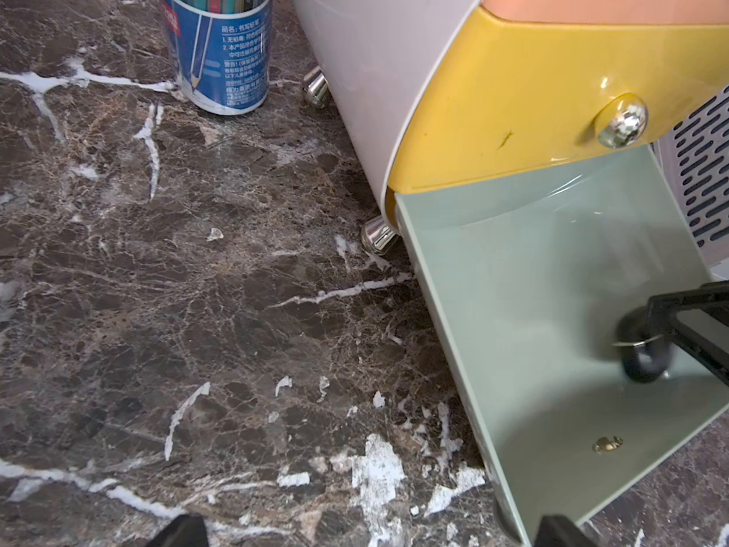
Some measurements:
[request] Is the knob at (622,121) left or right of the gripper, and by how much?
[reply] Right: 12.0 cm.
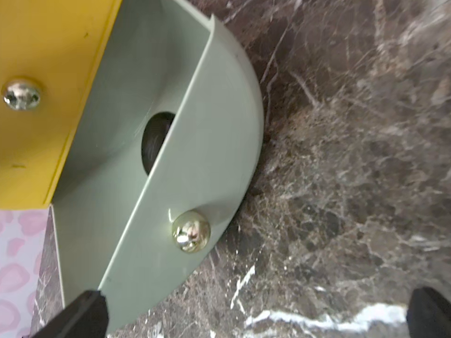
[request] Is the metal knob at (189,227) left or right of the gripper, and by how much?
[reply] Left: 3.8 cm.
